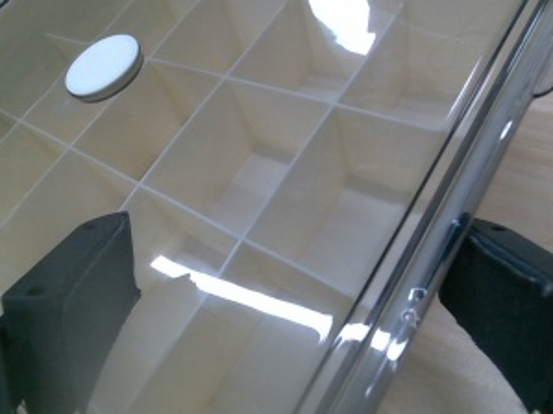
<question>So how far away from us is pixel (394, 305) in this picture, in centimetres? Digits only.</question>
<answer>8.0</answer>
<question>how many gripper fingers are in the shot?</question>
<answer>There are two gripper fingers visible.</answer>
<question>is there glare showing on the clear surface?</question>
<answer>Yes, there are bright reflections on the clear surface.</answer>
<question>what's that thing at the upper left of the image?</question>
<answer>It's a round white disc-shaped piece, like a knob or cap.</answer>
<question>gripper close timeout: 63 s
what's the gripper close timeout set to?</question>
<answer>The gripper close timeout is 63 s.</answer>
